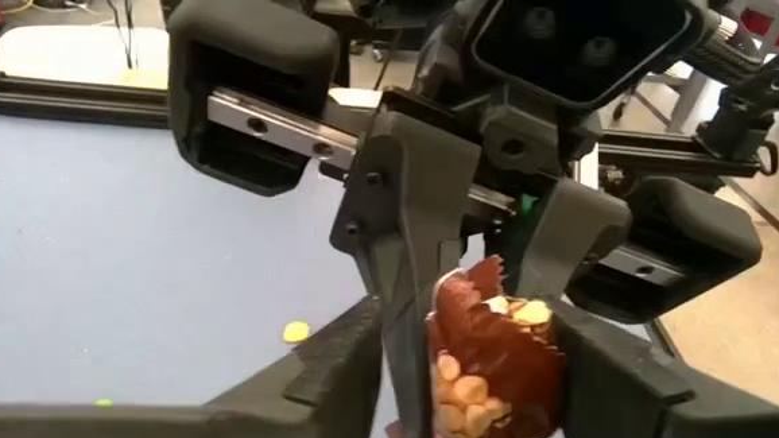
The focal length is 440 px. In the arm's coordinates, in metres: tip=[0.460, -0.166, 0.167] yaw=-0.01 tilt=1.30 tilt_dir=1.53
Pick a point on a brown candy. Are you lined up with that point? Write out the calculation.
Brown candy: at (489, 367)
Going straight down, the gripper lands at: (458, 322)
Gap right in the picture ≈ 0.003 m
Gap up in the picture ≈ -0.021 m
Picture right, in the arm's axes = (cos(yaw), sin(yaw)) = (cos(-0.01), sin(-0.01)) = (1.000, -0.010)
Picture up, in the arm's axes = (-sin(yaw), cos(yaw)) = (0.010, 1.000)
Move = gap right * picture right + gap up * picture up = 0.003 * (1.000, -0.010) + (-0.021) * (0.010, 1.000) = (0.003, -0.021) m
Goal = tip + move = (0.460, -0.166) + (0.003, -0.021) = (0.463, -0.187) m
Distance to move = sqrt(0.003^2 + (-0.021)^2) = 0.021 m
Lined up (within 0.02 m)? 0.021 >= 0.02, so no
